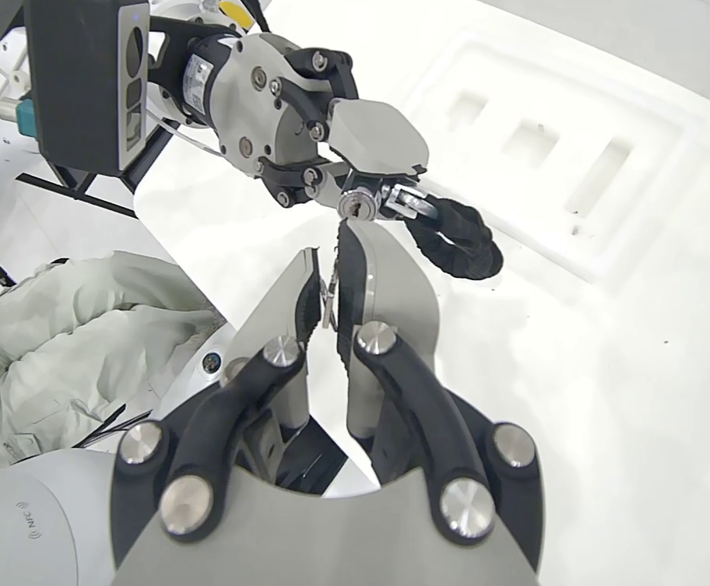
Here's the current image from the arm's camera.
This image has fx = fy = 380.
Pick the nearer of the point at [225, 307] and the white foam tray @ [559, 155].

The white foam tray @ [559, 155]

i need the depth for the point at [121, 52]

Around 4.4 inches

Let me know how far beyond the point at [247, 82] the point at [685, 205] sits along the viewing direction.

Around 8.3 inches

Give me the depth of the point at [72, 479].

Around 15.7 inches

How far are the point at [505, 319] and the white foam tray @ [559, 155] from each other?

Around 7.9 inches

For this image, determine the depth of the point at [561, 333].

Around 17.0 inches

